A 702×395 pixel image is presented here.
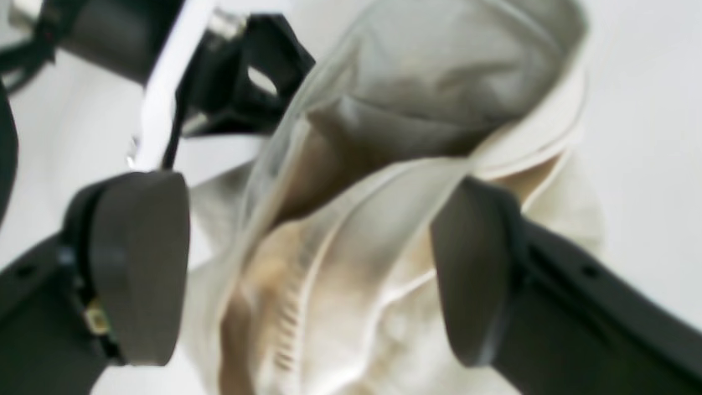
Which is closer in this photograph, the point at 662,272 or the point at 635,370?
the point at 635,370

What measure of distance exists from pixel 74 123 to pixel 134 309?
311 millimetres

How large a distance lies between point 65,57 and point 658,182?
40.5 centimetres

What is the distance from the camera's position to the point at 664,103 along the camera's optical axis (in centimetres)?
25.4

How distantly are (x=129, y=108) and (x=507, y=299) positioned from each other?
31.5cm

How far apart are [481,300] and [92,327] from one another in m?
0.07

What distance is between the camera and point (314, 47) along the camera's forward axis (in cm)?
30.7

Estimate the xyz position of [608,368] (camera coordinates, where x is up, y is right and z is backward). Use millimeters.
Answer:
(-24, 35, -66)

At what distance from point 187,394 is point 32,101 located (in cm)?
26.2

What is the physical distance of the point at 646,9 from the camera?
0.886ft

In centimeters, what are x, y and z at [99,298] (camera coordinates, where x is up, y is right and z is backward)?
(-1.8, -4.5, -7.6)

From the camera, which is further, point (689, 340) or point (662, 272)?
point (662, 272)

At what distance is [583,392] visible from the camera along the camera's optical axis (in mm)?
70

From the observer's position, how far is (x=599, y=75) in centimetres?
26.6

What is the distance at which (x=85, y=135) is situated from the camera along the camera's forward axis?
0.33 metres

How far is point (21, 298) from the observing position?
63 mm

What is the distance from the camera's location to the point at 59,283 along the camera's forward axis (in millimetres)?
71

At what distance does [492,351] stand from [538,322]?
1.4 centimetres

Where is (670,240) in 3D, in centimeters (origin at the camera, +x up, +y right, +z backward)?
(-2.1, 15.2, -23.5)

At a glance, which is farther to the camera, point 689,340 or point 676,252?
point 676,252

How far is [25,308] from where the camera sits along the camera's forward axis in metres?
0.06
